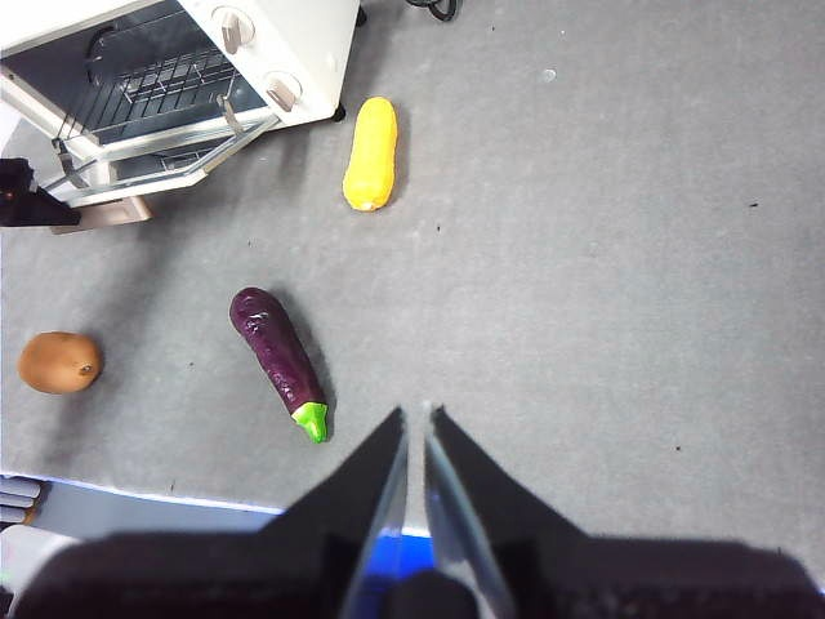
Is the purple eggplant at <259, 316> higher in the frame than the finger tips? Yes.
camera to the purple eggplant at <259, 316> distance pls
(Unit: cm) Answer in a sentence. The estimated depth of the purple eggplant at <259, 316> from the camera is 51.6 centimeters.
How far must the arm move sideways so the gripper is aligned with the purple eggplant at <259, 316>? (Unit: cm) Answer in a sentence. The lateral move that lines the hand up with the purple eggplant at <259, 316> is 14.4 centimeters left.
